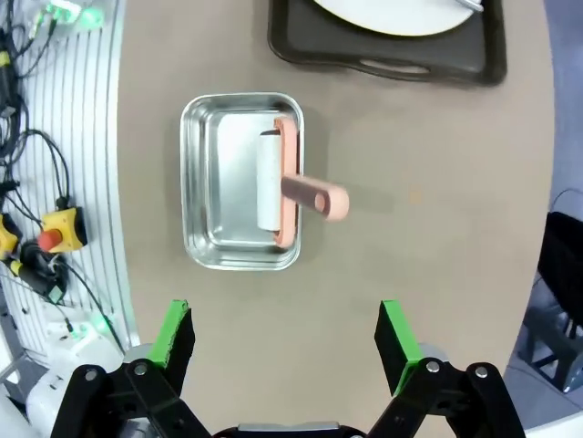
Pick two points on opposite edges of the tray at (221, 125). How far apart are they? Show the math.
Actual size ≈ 18.4 cm
Edge pixels: (242, 93), (242, 269)
Size in pixels = 269 − 93 = 176 px
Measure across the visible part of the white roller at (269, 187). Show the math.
Actual size ≈ 9.9 cm
Edge pixels: (269, 135), (269, 230)
Size in pixels = 230 − 135 = 95 px
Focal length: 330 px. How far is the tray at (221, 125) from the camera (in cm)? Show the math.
Depth = focal length × actual size ÷ size in pixels = 330 × 18.4 ÷ 176 = 34.5 cm
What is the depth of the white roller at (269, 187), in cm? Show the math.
Depth = focal length × actual size ÷ size in pixels = 330 × 9.9 ÷ 95 = 34.4 cm
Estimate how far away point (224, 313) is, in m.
0.428
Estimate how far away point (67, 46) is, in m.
0.483
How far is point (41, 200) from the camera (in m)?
0.563
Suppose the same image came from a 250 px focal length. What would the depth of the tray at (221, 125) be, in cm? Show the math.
Depth = focal length × actual size ÷ size in pixels = 250 × 18.4 ÷ 176 = 26.1 cm
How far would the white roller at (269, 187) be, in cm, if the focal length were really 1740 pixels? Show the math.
Depth = focal length × actual size ÷ size in pixels = 1740 × 9.9 ÷ 95 = 181.3 cm
